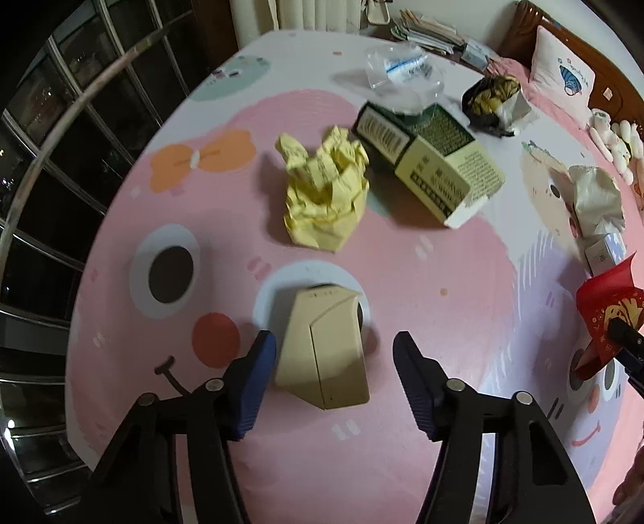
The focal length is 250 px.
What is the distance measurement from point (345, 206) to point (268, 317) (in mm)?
79

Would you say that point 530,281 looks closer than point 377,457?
No

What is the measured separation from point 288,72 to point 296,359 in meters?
0.301

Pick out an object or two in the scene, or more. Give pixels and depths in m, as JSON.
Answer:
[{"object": "green-and-cream carton", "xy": [430, 161], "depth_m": 0.125}, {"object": "cartoon-print bedsheet", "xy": [462, 322], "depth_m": 0.146}]

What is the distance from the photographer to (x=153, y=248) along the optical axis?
15.5cm

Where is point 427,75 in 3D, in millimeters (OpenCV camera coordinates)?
(97, -199, 176)

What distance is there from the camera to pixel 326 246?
15.1 centimetres

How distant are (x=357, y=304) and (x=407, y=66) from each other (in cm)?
23.8

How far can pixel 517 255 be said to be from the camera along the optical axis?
0.161 m

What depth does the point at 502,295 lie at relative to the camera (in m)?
0.152

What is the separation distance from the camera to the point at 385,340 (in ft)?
0.467

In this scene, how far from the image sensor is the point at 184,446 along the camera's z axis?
0.117 m

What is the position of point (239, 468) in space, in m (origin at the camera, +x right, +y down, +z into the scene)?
(-0.060, 0.127, 0.116)

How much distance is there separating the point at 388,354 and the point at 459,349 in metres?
0.050

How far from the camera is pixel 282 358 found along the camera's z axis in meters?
0.114

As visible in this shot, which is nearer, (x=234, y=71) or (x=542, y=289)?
(x=542, y=289)

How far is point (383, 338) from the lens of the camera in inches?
5.62
